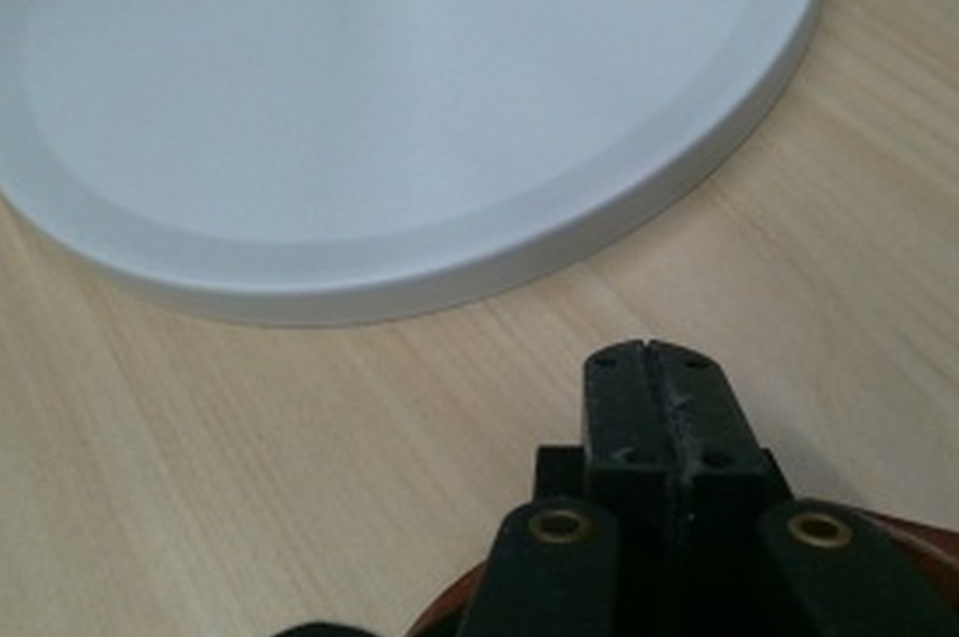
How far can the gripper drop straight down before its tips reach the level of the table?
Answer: Approx. 18 mm
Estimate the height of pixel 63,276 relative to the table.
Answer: Approx. 0 mm
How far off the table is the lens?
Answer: Approx. 123 mm
